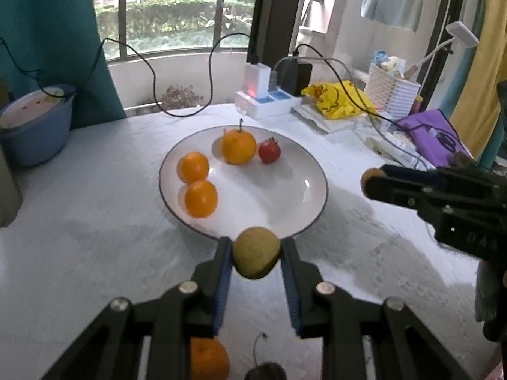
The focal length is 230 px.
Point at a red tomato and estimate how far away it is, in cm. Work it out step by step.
Position in the image: (268, 150)
Endpoints: (264, 140), (273, 162)
Size in pixels = √((273 - 264)² + (162 - 140)²) = 24 px
Real size ≈ 2.9 cm
Distance = focal length · real size / size in pixels = 230 · 2.9 / 24 = 27.8 cm
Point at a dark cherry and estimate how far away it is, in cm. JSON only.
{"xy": [266, 379], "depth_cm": 11.0}
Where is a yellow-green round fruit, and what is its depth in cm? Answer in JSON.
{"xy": [256, 260], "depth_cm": 10.5}
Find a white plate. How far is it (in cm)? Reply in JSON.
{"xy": [275, 197], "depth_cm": 24.9}
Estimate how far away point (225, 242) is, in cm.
11.2
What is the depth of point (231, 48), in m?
1.716
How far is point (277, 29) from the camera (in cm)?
38.5
